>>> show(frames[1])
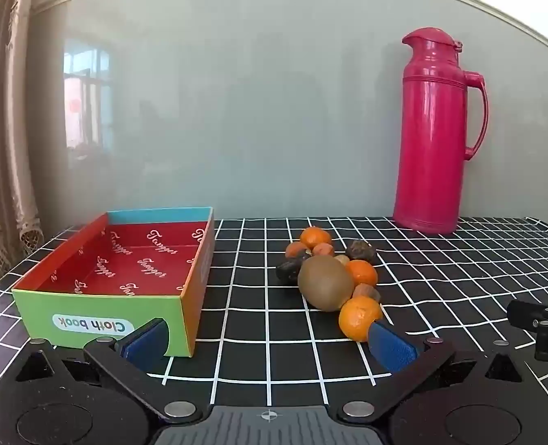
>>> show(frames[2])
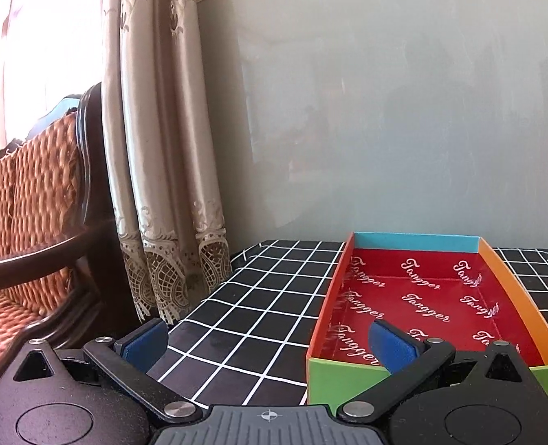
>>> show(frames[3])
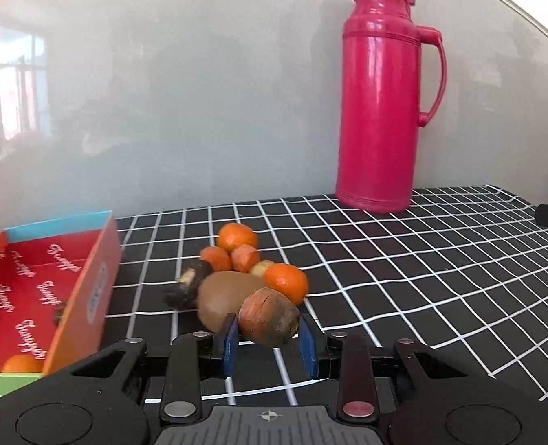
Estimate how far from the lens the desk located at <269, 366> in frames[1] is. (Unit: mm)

217 mm.

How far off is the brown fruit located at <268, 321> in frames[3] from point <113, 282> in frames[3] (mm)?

225 mm.

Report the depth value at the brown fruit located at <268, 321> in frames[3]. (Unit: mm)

130 mm.

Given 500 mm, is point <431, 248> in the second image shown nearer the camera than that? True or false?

True.

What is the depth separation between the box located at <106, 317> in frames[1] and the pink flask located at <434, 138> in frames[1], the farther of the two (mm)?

271 mm.

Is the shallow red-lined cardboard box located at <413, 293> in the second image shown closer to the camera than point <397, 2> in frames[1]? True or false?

True.

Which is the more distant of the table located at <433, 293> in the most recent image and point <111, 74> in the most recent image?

Point <111, 74> in the most recent image.

